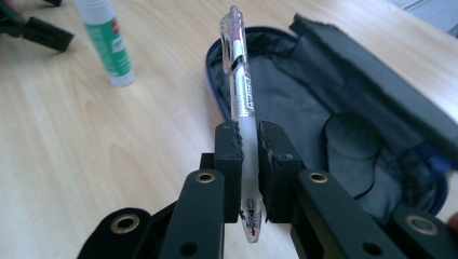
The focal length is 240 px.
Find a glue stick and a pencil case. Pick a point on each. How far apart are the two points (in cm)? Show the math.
Glue stick: at (115, 51), depth ≈ 20.9 cm
Pencil case: at (326, 89), depth ≈ 23.8 cm
Gap across the image ≈ 20.3 cm
Depth gap = 23.8 − 20.9 = 2.9 cm
Straight-line distance = √(gap across the image² + depth gap²) = √(20.3² + 2.9²) = 20.5 cm
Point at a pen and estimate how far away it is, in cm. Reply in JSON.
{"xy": [239, 94], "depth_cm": 11.0}
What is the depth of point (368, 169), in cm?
18.4
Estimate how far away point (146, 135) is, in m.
0.213
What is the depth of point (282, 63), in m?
0.265
